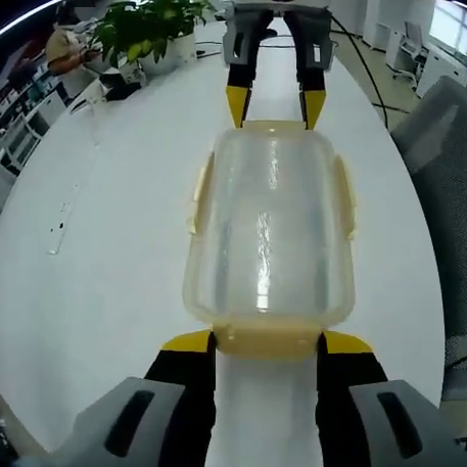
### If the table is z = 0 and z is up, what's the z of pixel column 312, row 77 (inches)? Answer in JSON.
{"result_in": 5.2}

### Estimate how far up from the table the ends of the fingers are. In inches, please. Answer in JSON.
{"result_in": 3.2}

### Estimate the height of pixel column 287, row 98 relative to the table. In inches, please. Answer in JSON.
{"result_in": 0.0}

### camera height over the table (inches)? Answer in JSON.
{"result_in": 8.5}

